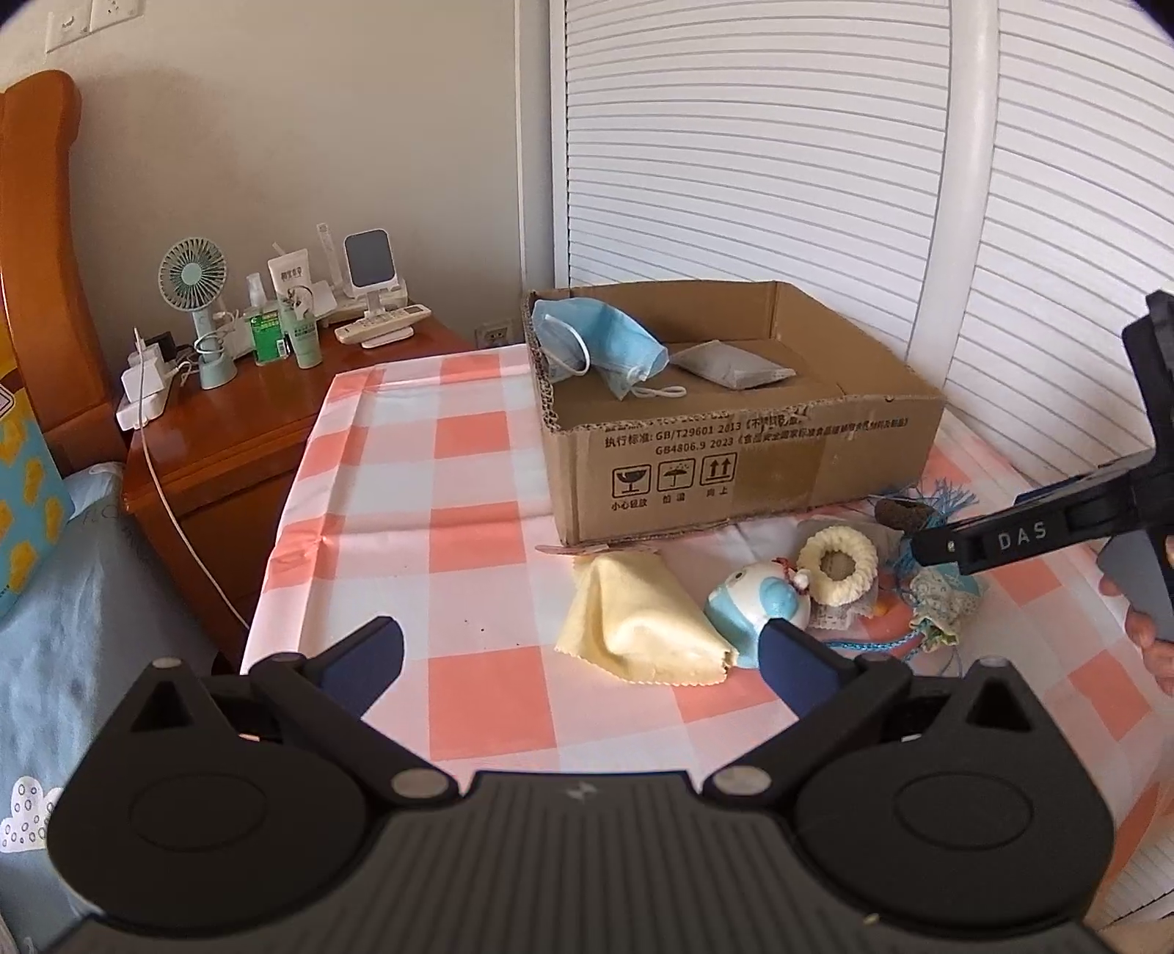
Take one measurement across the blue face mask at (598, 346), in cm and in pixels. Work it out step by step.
Real size ~ 9.9 cm
Edges: (535, 332), (667, 362)
Size in the image = sqrt((667 - 535)**2 + (362 - 332)**2) = 135 px
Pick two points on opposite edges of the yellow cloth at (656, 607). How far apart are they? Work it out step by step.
Real size ~ 5.8 cm
Edges: (638, 682), (666, 567)
Size in the image = sqrt((666 - 638)**2 + (682 - 567)**2) = 118 px
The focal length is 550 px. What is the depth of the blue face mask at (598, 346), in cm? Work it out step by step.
Depth = focal length * real size / size in the image = 550 * 9.9 / 135 = 40.3 cm
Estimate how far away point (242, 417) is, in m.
0.56
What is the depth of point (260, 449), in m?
0.53
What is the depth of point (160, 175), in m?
0.56
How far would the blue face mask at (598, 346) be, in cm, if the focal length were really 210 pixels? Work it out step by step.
Depth = focal length * real size / size in the image = 210 * 9.9 / 135 = 15.4 cm
